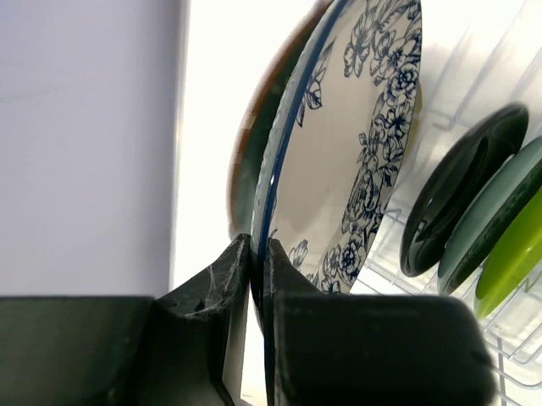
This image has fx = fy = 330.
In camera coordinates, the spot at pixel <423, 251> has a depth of 25.0cm.
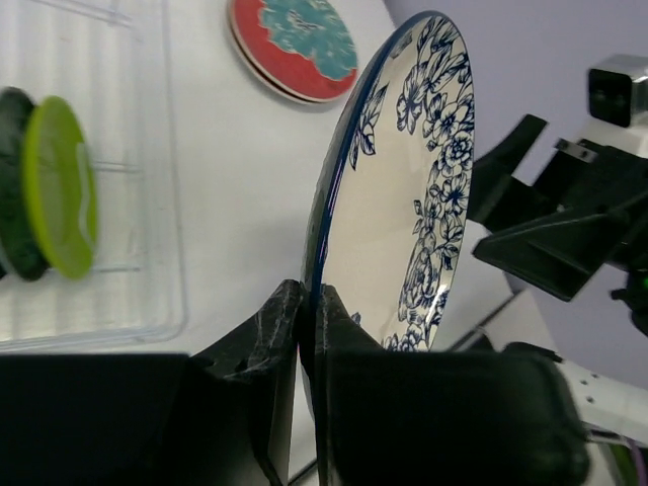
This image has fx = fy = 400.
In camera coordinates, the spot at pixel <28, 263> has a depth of 29.2cm.
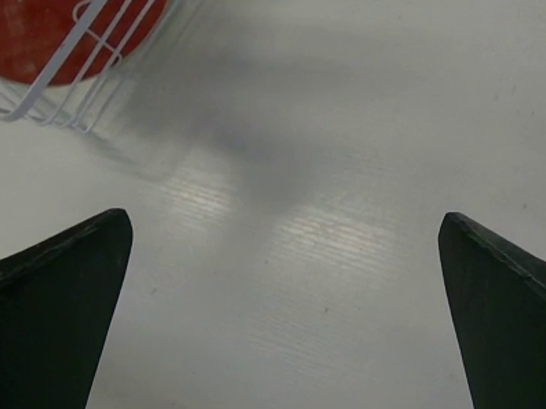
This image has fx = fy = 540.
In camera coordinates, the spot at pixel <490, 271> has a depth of 10.8cm.
